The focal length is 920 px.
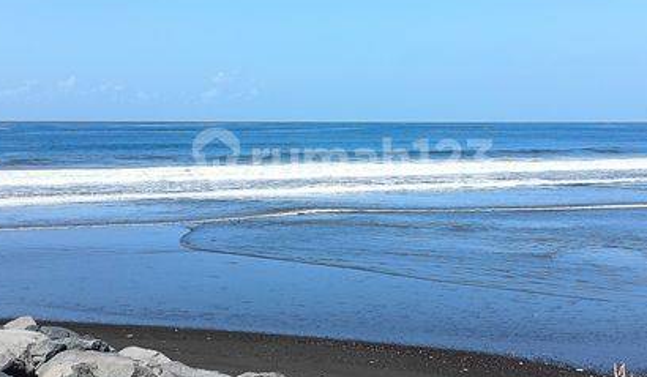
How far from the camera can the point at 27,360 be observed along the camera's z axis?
7.56m

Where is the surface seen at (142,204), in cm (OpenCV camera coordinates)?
(-494, 43, 2517)

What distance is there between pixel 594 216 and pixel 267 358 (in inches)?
578

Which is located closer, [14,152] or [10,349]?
[10,349]

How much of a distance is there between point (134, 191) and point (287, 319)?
62.4 ft

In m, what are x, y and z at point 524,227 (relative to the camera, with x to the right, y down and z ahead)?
(4.39, 0.86, 19.92)

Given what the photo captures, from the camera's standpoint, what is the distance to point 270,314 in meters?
11.3

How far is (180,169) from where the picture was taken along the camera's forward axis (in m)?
39.6

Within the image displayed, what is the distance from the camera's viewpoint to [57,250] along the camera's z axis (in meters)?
16.6

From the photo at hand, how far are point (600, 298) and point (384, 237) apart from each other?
6.65 m

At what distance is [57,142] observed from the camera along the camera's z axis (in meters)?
72.1

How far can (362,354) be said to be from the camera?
9502 millimetres

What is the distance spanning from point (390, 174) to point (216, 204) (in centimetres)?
1354

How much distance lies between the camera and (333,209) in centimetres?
2400

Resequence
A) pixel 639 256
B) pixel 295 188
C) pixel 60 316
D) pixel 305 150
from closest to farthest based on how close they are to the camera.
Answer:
pixel 60 316, pixel 639 256, pixel 295 188, pixel 305 150

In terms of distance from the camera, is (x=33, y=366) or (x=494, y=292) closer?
(x=33, y=366)

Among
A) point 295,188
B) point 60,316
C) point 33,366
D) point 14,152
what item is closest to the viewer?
point 33,366

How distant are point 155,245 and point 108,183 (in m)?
15.9

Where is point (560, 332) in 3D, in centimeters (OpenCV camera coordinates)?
(267, 161, 1030)

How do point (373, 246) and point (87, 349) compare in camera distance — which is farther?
point (373, 246)

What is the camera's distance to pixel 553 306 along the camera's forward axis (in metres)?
11.6

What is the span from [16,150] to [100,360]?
54241mm

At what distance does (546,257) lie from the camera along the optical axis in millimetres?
15536
